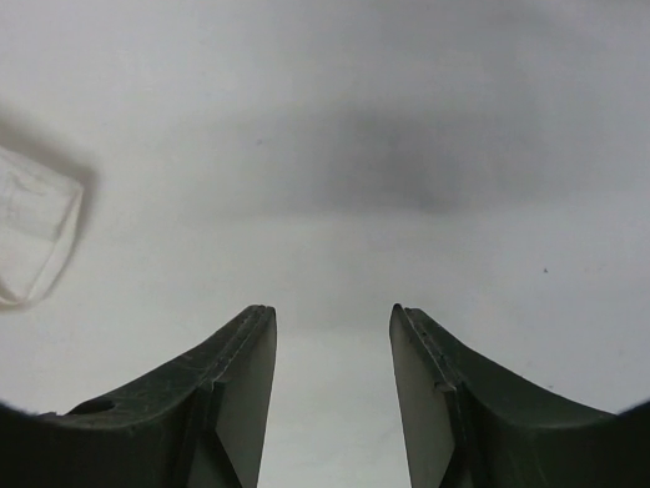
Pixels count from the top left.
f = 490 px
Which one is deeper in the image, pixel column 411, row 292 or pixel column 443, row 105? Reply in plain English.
Of pixel column 443, row 105 and pixel column 411, row 292, the one with the larger depth is pixel column 411, row 292.
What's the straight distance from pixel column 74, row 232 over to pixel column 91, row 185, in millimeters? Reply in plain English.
Going straight from pixel column 74, row 232 to pixel column 91, row 185 covers 22 millimeters.
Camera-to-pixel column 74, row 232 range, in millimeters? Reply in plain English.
Pixel column 74, row 232 lies at roughly 196 millimeters from the camera.
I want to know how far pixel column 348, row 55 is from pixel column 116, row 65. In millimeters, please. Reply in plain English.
Going straight from pixel column 348, row 55 to pixel column 116, row 65 covers 80 millimeters.
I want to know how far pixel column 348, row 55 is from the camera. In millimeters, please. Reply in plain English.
Relative to the camera, pixel column 348, row 55 sits at a depth of 171 millimeters.
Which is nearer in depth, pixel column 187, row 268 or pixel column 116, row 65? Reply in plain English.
Looking at pixel column 187, row 268 and pixel column 116, row 65, the camera sits closer to pixel column 116, row 65.
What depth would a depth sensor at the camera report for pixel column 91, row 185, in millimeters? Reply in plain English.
From where the picture was taken, pixel column 91, row 185 is about 187 millimeters away.
